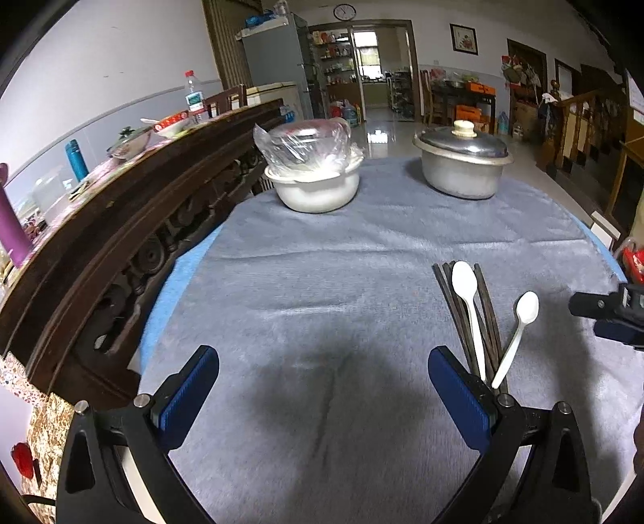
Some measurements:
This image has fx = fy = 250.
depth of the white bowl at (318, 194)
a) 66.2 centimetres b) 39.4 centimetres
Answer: b) 39.4 centimetres
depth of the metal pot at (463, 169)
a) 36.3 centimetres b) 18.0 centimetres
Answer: a) 36.3 centimetres
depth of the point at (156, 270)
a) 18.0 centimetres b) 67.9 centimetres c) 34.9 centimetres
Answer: c) 34.9 centimetres
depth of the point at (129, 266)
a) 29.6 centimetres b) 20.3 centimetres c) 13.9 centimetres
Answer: a) 29.6 centimetres
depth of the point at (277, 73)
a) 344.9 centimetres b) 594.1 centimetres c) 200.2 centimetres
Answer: c) 200.2 centimetres
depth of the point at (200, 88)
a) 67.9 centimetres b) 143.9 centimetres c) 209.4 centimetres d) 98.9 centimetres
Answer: b) 143.9 centimetres
